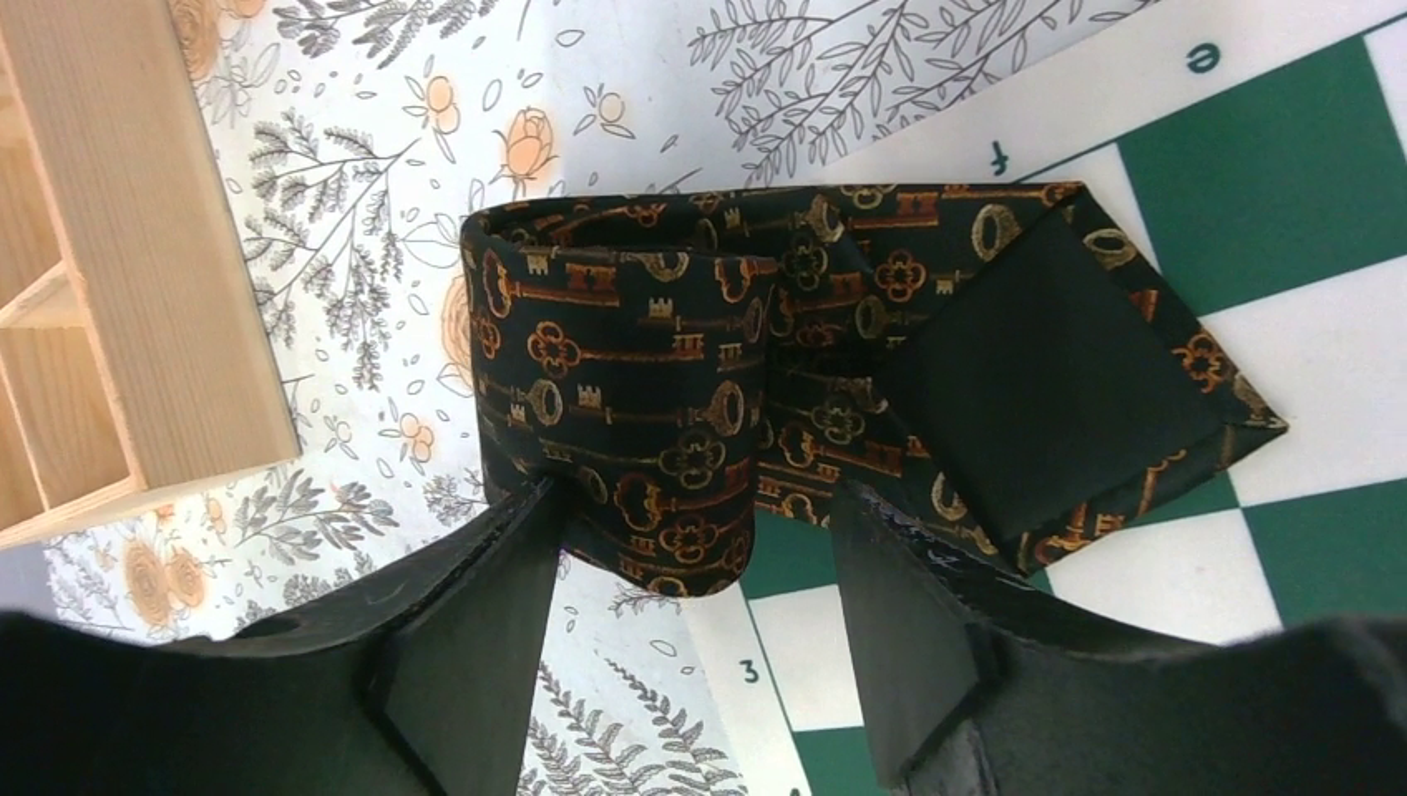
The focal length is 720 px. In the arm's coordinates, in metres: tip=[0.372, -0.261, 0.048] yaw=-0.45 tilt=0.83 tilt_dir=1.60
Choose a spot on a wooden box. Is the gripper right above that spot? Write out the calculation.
Wooden box: at (143, 407)
Spot straight below the gripper: (696, 495)
Error right in the image ≈ -0.203 m
Error up in the image ≈ 0.005 m
Image right, in the arm's axes = (cos(yaw), sin(yaw)) = (cos(-0.45), sin(-0.45)) = (0.900, -0.435)
Image up, in the arm's axes = (-sin(yaw), cos(yaw)) = (0.435, 0.900)
Move = error right × image right + error up × image up = -0.203 × (0.900, -0.435) + 0.005 × (0.435, 0.900) = (-0.181, 0.093) m
Target = tip + move = (0.372, -0.261) + (-0.181, 0.093) = (0.191, -0.168) m
Distance to move = √((-0.181)² + 0.093²) = 0.203 m
Lined up (within 0.02 m)? 0.203 ≥ 0.02, so no
